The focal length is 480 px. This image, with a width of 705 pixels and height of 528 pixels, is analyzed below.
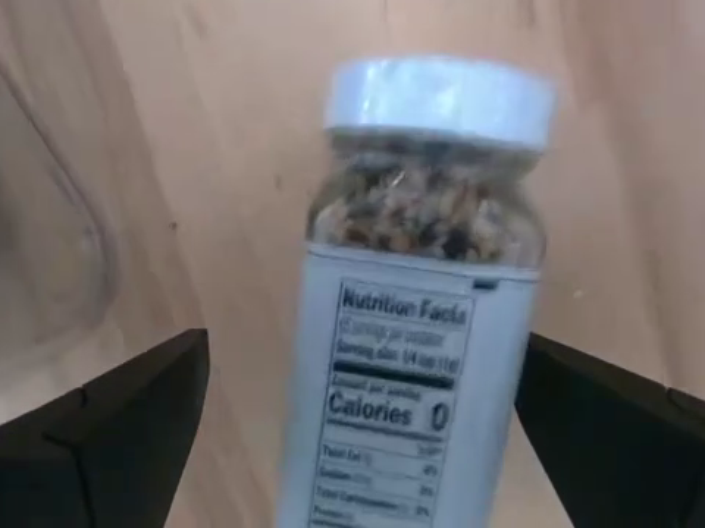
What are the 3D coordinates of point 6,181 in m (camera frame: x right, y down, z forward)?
(-0.096, -0.023, 0.124)

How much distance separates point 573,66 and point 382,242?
7.5 centimetres

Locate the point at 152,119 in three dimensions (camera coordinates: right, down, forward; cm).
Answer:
(-5.3, -3.8, 12.1)

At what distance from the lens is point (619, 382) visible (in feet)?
0.265

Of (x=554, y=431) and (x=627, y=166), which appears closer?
(x=554, y=431)

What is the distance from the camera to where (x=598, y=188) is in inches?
4.73

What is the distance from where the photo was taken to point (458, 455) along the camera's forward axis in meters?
0.081

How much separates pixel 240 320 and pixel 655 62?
119 mm

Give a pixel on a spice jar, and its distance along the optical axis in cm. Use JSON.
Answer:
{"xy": [422, 294], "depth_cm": 7.7}

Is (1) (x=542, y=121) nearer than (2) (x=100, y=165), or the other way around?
(1) (x=542, y=121)

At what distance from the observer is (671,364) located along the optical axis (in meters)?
0.126

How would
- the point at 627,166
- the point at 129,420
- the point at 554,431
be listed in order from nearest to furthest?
the point at 129,420 < the point at 554,431 < the point at 627,166

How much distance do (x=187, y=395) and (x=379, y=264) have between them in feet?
0.153

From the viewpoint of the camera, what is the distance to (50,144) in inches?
4.82

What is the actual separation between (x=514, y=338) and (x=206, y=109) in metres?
0.092

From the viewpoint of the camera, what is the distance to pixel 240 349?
0.129 metres

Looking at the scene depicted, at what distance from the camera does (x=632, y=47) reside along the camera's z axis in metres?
0.115

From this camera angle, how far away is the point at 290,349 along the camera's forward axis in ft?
0.423
